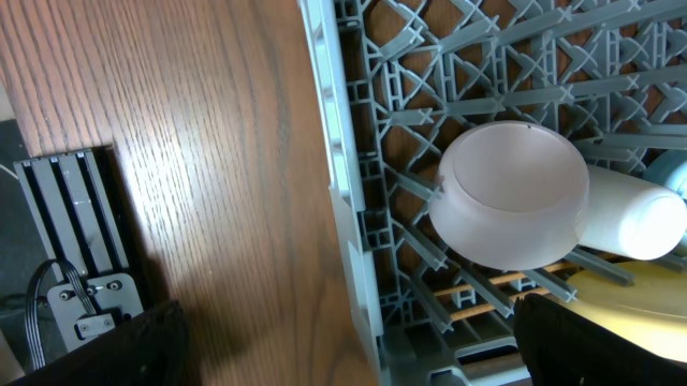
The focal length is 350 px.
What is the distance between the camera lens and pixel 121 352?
71mm

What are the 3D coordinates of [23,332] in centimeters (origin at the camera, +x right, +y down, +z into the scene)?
(-25.9, 11.1, 27.7)

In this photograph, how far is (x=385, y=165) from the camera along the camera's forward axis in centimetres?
31.5

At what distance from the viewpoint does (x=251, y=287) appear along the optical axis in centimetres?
33.0

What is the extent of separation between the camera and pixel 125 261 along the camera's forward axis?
0.945 feet

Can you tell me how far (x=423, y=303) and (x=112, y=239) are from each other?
0.268 m

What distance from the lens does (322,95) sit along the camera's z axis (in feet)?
0.880

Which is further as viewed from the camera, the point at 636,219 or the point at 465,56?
the point at 465,56

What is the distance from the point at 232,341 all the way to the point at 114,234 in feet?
0.481

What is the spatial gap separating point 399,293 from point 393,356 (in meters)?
0.058

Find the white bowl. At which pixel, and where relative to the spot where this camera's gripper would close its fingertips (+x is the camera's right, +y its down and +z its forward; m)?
(515, 193), offset (0.114, -0.034, 0.136)

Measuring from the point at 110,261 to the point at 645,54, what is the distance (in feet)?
1.685

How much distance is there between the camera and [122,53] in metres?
0.278

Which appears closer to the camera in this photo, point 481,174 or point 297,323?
point 481,174

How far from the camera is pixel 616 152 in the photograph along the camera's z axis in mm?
306

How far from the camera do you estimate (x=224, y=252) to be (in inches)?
12.61

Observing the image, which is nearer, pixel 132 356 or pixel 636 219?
pixel 132 356

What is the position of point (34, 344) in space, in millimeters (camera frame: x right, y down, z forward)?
(-253, 122, 280)
